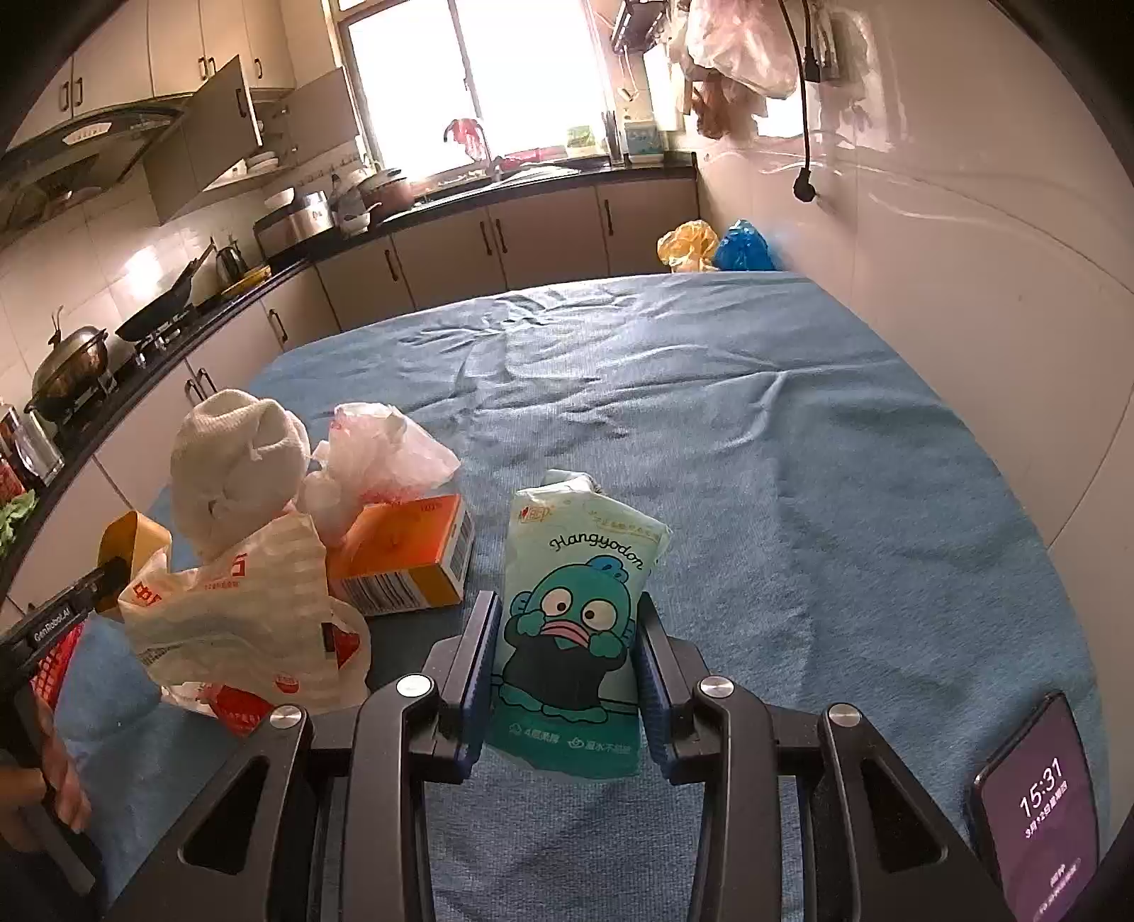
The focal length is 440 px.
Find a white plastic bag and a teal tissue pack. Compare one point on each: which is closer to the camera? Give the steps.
White plastic bag: at (375, 456), depth ≈ 17.0 cm
Teal tissue pack: at (580, 555), depth ≈ 10.6 cm
Compare the depths: 10.6 < 17.0
Closer to the camera: teal tissue pack
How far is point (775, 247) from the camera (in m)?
0.69
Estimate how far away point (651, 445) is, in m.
0.23
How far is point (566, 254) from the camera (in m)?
1.33
